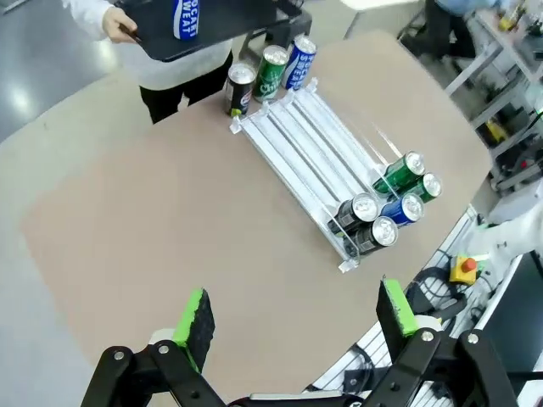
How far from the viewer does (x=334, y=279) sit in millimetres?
583

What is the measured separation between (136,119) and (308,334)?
147.9 cm

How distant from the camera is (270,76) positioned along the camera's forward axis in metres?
0.58

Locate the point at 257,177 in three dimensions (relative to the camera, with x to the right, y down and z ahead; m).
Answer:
(-0.026, -0.059, 0.610)

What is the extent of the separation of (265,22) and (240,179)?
0.35 metres

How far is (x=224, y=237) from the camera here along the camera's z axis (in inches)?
22.02

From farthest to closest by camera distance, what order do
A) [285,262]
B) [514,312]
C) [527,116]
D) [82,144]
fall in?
[527,116] > [82,144] > [514,312] > [285,262]

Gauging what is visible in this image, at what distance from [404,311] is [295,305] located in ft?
1.51

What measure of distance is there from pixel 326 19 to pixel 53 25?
2.22 metres

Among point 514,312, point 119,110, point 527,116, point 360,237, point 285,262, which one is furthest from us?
point 527,116

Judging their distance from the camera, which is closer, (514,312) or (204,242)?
(204,242)

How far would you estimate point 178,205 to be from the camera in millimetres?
558

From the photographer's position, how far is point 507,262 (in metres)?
0.72

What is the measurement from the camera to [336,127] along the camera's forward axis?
0.69 meters

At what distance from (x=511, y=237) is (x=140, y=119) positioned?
1.74 metres

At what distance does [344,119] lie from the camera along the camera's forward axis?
0.71 meters

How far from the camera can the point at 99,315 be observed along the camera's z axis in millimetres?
463

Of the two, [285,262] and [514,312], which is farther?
[514,312]

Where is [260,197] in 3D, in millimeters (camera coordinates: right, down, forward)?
(-21, -18, 599)

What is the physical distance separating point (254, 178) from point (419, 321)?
521mm

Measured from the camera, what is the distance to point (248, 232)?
1.878 feet

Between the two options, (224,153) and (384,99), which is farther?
(384,99)

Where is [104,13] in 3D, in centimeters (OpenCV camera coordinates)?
(-36.0, -42.1, 50.1)
